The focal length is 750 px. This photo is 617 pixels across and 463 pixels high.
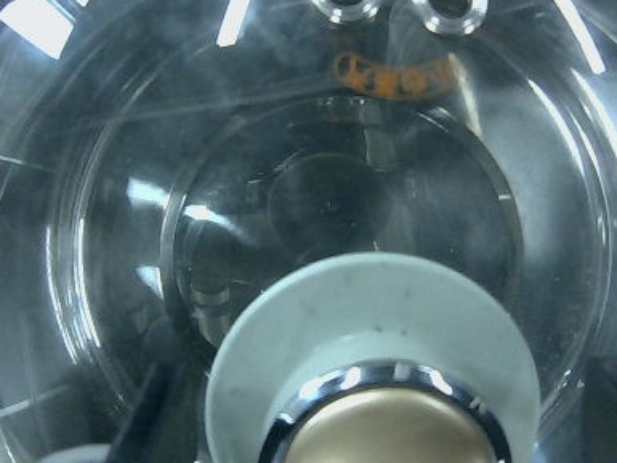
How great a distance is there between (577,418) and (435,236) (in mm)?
143

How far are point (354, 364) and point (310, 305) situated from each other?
0.061 feet

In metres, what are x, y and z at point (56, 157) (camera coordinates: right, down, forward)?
(-0.061, -0.018, 0.184)

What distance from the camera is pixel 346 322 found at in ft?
0.458

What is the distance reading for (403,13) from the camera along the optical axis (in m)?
0.156

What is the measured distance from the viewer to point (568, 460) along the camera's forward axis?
20.5 centimetres

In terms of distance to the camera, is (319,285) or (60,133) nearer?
(319,285)

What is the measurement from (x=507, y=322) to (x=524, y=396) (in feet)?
0.049

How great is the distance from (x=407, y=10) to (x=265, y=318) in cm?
7.0

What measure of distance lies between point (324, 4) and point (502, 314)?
7.3cm

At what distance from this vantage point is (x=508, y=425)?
0.143 metres

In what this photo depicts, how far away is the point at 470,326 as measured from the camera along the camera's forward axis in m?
0.143

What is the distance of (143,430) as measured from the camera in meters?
0.121

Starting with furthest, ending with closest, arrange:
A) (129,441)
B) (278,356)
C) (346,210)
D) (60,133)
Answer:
(346,210) > (60,133) > (278,356) > (129,441)

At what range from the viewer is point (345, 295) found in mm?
142

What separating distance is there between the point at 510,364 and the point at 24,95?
0.126 metres

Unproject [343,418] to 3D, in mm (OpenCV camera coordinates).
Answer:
(6, 31, 126)

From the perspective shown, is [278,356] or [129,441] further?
[278,356]

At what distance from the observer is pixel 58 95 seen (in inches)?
7.09

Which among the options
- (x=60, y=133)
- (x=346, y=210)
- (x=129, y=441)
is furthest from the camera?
(x=346, y=210)

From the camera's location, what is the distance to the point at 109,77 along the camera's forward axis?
0.571 ft

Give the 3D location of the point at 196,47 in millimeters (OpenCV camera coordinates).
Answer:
(-24, -40, 160)
